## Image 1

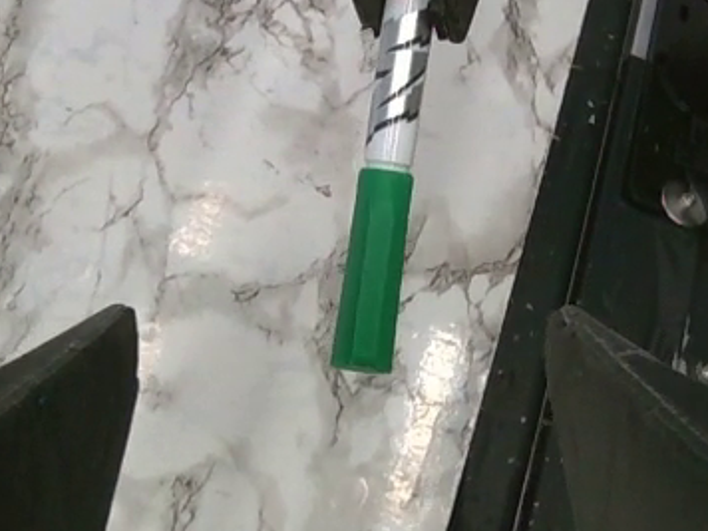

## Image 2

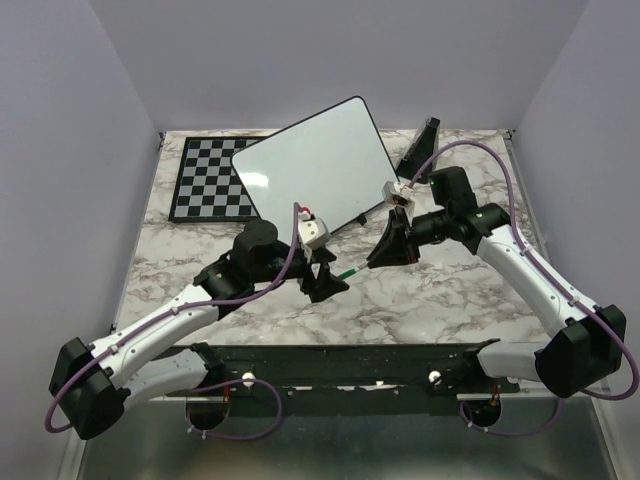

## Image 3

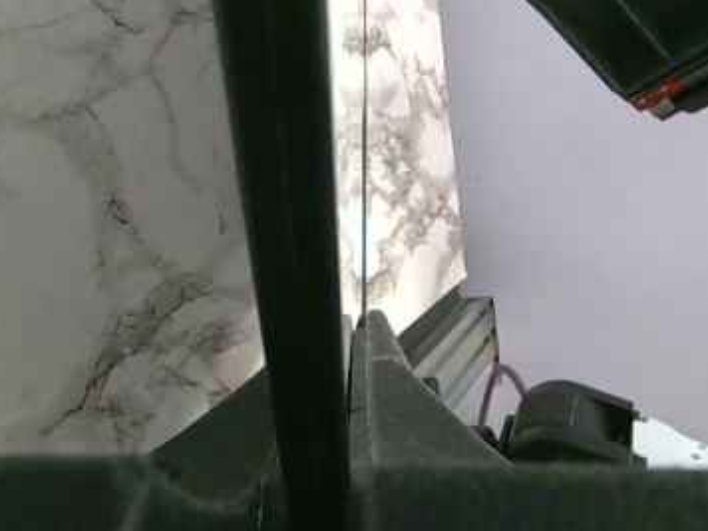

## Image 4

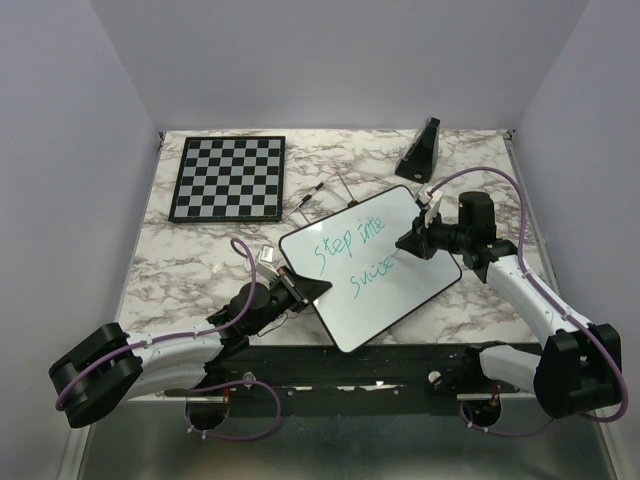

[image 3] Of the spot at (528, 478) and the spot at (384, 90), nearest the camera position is the spot at (528, 478).
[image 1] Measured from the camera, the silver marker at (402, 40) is 15 centimeters away.
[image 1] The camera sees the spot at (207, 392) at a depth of 35 centimeters.
